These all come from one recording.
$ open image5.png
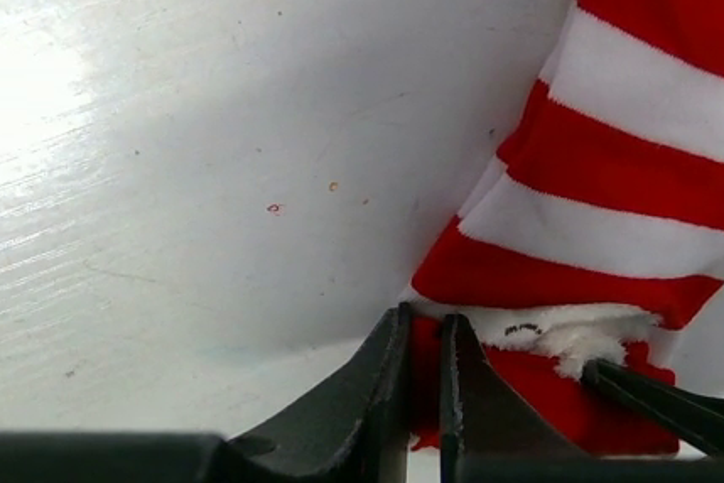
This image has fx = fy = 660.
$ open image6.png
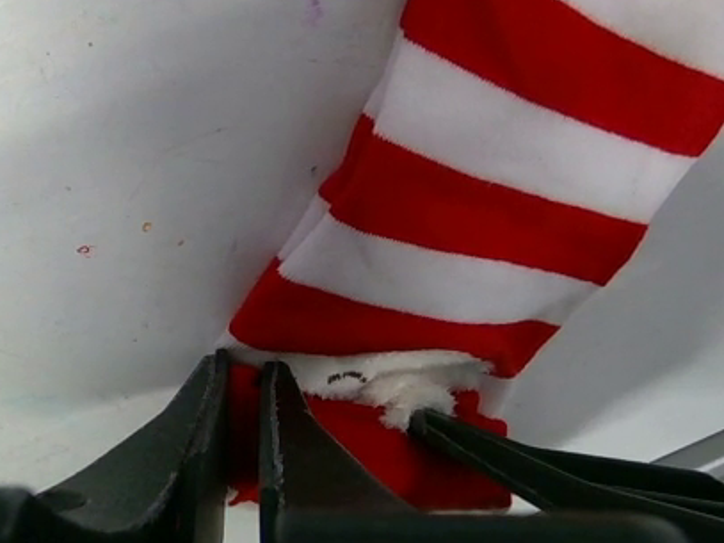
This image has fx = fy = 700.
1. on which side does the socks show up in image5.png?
right
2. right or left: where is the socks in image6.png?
right
